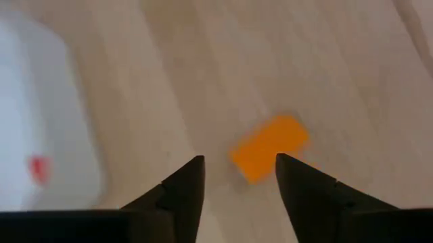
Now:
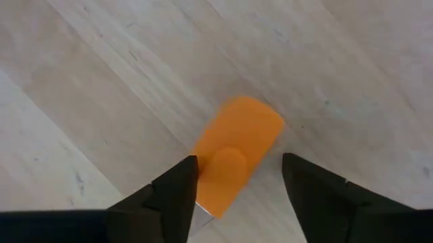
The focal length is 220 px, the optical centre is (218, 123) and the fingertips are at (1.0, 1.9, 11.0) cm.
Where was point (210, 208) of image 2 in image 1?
[247, 173]
